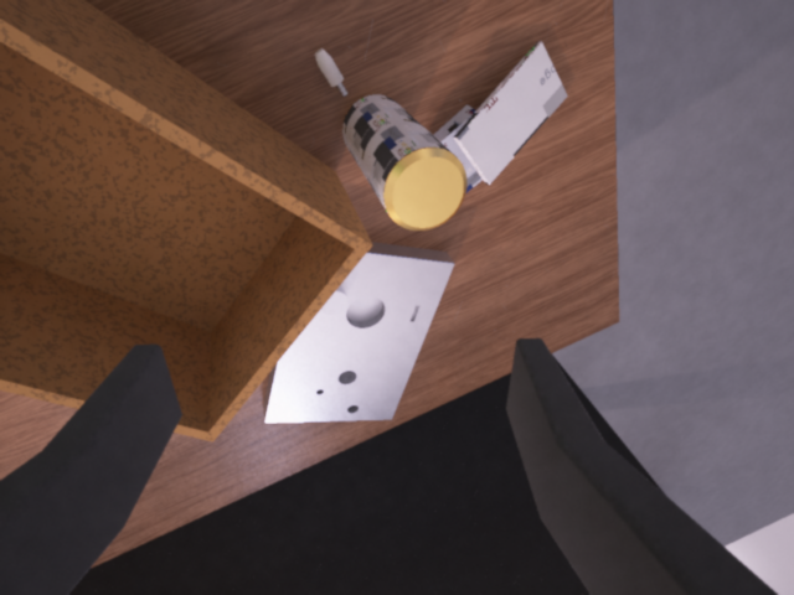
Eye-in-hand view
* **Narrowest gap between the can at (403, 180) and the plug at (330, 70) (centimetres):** 0.9 centimeters
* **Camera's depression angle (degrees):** 51°
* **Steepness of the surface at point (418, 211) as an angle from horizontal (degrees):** 0°
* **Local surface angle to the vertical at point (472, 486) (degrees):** 0°
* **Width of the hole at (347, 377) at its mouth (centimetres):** 2.0 centimeters
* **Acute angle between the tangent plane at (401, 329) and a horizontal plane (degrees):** 0°
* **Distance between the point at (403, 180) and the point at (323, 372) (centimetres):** 27.7 centimeters
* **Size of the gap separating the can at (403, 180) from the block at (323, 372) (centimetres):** 7.5 centimeters
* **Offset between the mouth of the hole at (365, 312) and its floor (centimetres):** 1.1 centimeters
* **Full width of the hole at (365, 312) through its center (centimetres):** 3.9 centimeters
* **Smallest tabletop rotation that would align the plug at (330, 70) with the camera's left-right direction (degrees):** 61°
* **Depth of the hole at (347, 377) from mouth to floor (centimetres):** 1.1 centimeters
